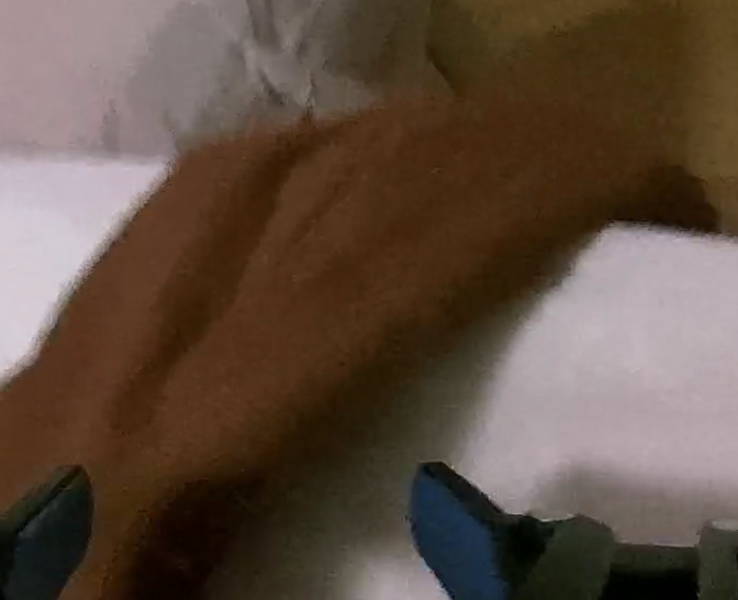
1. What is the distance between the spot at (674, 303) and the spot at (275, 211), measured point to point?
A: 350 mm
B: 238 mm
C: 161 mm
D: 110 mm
D
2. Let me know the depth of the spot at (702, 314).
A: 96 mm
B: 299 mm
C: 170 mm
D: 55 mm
C
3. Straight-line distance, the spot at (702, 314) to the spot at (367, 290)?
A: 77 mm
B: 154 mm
A
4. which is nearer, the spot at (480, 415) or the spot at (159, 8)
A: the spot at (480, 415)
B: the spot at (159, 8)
A
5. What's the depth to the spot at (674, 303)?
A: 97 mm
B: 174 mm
B
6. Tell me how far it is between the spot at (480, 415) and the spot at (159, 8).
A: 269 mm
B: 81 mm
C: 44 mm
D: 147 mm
A
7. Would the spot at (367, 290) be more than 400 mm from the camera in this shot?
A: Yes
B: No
B
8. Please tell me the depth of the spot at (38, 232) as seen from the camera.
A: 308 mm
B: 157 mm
A
